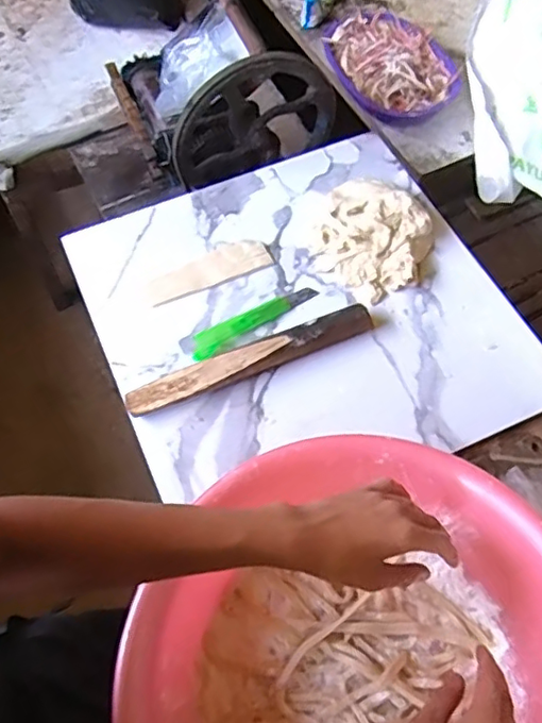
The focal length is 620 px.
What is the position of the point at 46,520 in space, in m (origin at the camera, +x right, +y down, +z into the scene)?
(-0.151, 0.107, 0.416)

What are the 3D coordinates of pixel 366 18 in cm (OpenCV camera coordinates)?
(19.6, -70.8, 130.5)

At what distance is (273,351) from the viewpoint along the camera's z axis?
73.7 centimetres

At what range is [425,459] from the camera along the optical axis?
59.8 centimetres

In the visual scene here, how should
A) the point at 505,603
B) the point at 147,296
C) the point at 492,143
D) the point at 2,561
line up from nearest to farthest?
the point at 2,561 → the point at 505,603 → the point at 147,296 → the point at 492,143

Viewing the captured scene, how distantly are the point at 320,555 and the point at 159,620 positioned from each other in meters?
0.181

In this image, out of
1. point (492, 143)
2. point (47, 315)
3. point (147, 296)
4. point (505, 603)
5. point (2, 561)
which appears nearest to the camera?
point (2, 561)

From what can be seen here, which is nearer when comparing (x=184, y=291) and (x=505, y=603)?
(x=505, y=603)

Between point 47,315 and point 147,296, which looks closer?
point 147,296

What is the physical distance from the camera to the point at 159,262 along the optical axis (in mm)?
833

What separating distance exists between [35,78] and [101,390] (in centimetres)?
76.2

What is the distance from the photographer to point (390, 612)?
2.061 ft

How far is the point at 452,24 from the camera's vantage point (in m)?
1.457

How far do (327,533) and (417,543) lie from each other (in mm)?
76

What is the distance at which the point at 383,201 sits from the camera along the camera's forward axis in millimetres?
840

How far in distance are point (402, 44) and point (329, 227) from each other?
0.650 m

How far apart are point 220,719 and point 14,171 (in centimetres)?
114.1

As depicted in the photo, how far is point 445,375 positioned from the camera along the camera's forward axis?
2.502 ft

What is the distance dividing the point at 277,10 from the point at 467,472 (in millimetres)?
1255

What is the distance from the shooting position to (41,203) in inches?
57.61

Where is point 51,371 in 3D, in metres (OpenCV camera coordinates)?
(-0.599, 0.028, 1.693)

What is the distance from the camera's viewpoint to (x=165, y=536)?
44.8cm

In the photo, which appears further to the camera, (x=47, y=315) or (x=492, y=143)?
(x=47, y=315)
